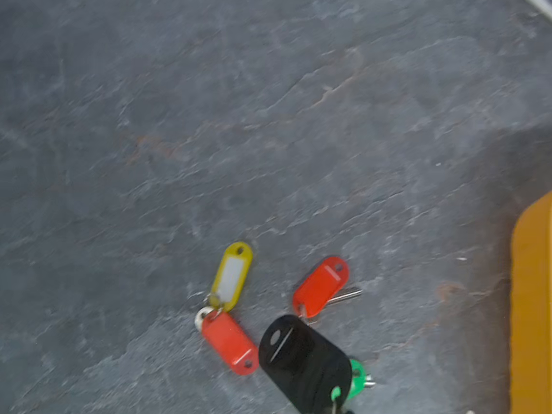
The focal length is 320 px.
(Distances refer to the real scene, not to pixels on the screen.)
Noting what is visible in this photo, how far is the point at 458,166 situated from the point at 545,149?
0.244 ft

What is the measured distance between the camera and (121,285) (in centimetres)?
25.4

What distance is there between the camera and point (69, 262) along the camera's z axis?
0.265 m

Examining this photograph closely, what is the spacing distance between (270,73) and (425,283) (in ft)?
0.659

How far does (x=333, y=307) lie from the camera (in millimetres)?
227

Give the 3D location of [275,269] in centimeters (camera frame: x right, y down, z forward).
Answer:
(0.1, 4.4, 24.0)

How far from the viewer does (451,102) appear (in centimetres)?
25.5

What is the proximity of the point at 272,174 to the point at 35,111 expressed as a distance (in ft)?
0.636

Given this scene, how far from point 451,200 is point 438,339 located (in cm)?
10.0

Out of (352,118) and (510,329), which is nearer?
(510,329)

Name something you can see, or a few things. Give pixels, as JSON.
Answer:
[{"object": "black-tagged key", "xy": [303, 358]}]

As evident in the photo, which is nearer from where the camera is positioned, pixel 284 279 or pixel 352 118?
pixel 284 279

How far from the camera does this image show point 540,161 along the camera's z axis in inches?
9.10

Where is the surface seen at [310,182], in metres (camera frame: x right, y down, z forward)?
(0.029, -0.017, 0.254)

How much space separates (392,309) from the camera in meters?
0.219

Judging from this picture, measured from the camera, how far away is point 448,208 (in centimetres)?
23.2

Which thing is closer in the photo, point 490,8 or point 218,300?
point 218,300

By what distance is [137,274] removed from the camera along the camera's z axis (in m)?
0.255
